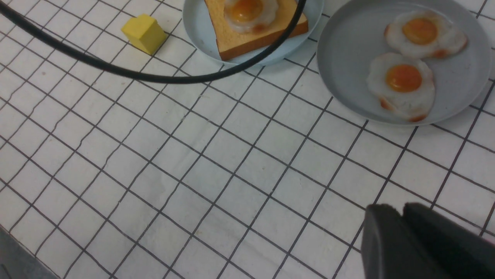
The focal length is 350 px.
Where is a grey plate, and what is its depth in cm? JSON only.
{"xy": [353, 43], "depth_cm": 43.5}
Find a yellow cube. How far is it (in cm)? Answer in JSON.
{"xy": [145, 34], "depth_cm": 45.6}
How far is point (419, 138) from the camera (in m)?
0.38
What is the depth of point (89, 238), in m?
0.40
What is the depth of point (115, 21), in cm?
51.8
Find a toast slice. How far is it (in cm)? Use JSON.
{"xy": [236, 43], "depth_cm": 44.2}
